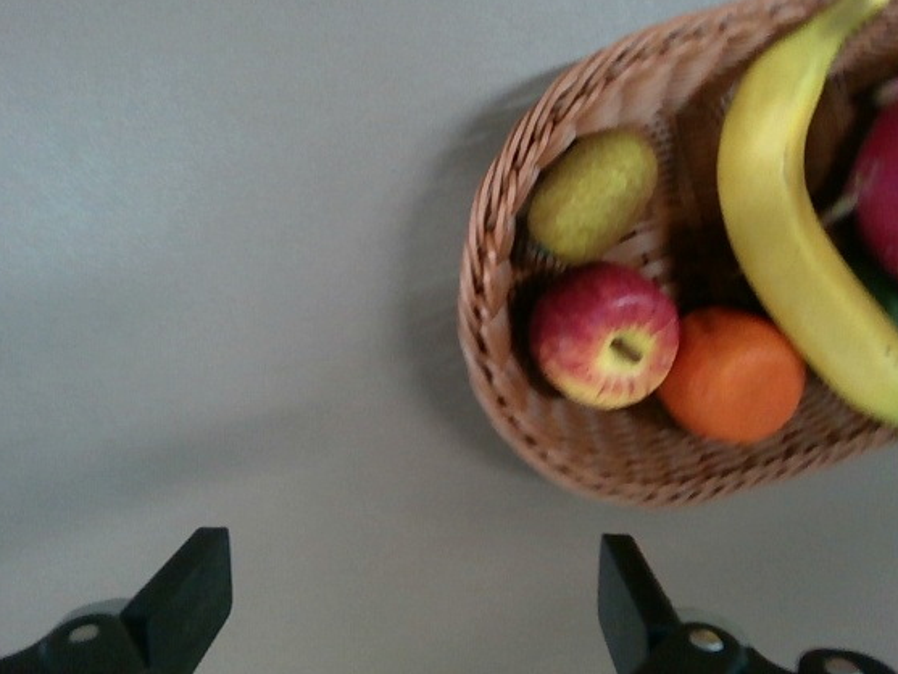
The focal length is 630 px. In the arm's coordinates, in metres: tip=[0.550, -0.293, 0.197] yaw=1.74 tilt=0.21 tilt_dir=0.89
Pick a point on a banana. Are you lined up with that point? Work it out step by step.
Banana: pixel (798, 276)
Where the gripper would land: (386, 357)
Offset right in the image ≈ 0.191 m
Offset up in the image ≈ 0.052 m
Image right, in the arm's axes = (cos(yaw), sin(yaw)) = (cos(1.74), sin(1.74)) = (-0.168, 0.986)
Image up, in the arm's axes = (-sin(yaw), cos(yaw)) = (-0.986, -0.168)
Move = offset right × image right + offset up × image up = 0.191 × (-0.168, 0.986) + 0.052 × (-0.986, -0.168) = (-0.083, 0.180) m
Target = tip + move = (0.550, -0.293) + (-0.083, 0.180) = (0.467, -0.113) m
Length of the move = √((-0.083)² + 0.180²) = 0.198 m
Lined up (within 0.02 m)? 0.198 ≥ 0.02, so no
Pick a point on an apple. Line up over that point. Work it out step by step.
Apple: pixel (605, 324)
Where the gripper would land: (386, 357)
Offset right in the image ≈ 0.099 m
Offset up in the image ≈ 0.032 m
Image right, in the arm's axes = (cos(yaw), sin(yaw)) = (cos(1.74), sin(1.74)) = (-0.168, 0.986)
Image up, in the arm's axes = (-sin(yaw), cos(yaw)) = (-0.986, -0.168)
Move = offset right × image right + offset up × image up = 0.099 × (-0.168, 0.986) + 0.032 × (-0.986, -0.168) = (-0.048, 0.092) m
Target = tip + move = (0.550, -0.293) + (-0.048, 0.092) = (0.502, -0.201) m
Length of the move = √((-0.048)² + 0.092²) = 0.104 m
Lined up before moving (within 0.02 m)? 0.104 ≥ 0.02, so no
